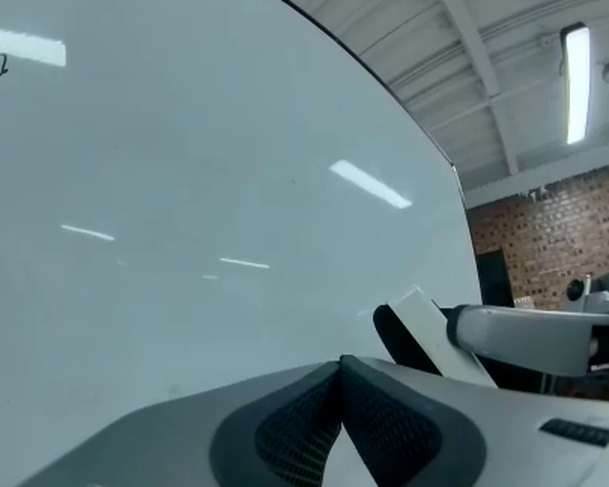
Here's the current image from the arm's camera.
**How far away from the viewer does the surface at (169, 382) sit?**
10.3 cm.

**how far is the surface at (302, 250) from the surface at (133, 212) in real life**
Looks like 11.8 cm.

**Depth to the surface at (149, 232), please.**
Roughly 11.7 cm.

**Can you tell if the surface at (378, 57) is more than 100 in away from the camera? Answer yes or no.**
no

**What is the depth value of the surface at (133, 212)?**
The surface at (133, 212) sits about 11.3 cm away.

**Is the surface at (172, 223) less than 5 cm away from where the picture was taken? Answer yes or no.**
no

